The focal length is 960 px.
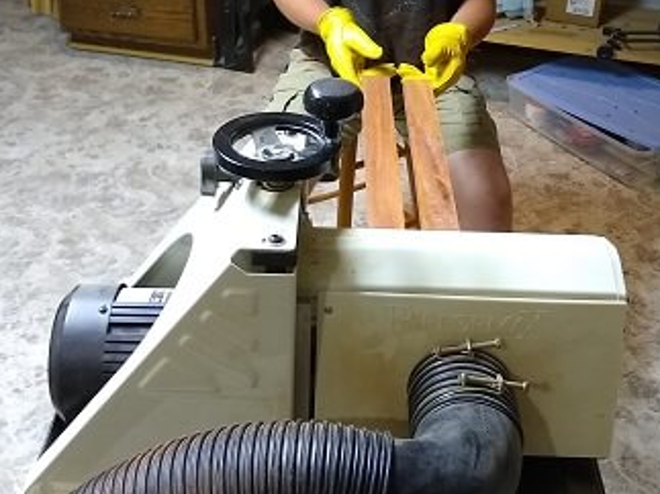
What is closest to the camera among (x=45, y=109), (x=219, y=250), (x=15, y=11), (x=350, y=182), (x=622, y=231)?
(x=219, y=250)

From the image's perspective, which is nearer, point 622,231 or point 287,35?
point 622,231

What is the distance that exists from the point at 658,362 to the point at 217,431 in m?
1.57

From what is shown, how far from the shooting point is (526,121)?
3.25m

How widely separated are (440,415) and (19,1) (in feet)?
12.2

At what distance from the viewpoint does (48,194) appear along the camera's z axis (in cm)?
277

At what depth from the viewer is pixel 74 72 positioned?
3502 millimetres

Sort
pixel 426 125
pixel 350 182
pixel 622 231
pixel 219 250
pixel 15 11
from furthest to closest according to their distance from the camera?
pixel 15 11 > pixel 622 231 > pixel 350 182 > pixel 426 125 > pixel 219 250

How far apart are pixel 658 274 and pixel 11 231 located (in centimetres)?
171

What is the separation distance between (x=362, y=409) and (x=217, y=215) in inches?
9.9

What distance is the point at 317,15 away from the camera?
1.90 m

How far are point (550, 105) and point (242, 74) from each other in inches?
44.8

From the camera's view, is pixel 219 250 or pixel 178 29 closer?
pixel 219 250

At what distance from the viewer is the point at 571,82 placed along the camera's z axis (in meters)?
3.16

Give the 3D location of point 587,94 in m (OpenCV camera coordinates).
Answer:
(0.85, -0.50, 3.09)

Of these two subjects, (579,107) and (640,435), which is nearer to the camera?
(640,435)

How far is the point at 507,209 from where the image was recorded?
6.13ft

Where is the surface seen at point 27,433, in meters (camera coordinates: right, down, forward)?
(-0.60, 0.37, 2.01)

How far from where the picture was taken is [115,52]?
11.9 feet

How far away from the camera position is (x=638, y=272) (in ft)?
8.18

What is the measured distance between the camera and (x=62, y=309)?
1.13 meters

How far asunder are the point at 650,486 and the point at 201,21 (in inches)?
90.8

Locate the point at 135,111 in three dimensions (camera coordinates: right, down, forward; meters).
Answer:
(-0.65, -0.46, 3.24)
